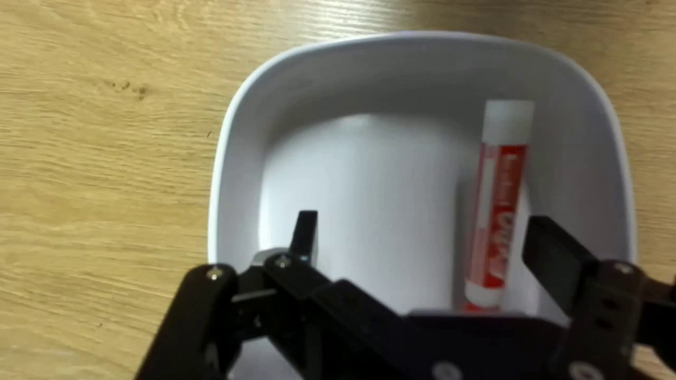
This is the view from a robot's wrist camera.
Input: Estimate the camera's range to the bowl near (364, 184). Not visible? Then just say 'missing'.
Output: 22.4 cm
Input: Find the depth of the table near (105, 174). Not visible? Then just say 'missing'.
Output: 23.2 cm
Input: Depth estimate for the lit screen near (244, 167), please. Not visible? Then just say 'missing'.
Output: missing
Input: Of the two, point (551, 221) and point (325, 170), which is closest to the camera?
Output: point (551, 221)
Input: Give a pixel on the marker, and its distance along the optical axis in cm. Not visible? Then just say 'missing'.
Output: (496, 216), 18.5 cm
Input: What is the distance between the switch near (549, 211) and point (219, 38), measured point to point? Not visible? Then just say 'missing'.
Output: missing
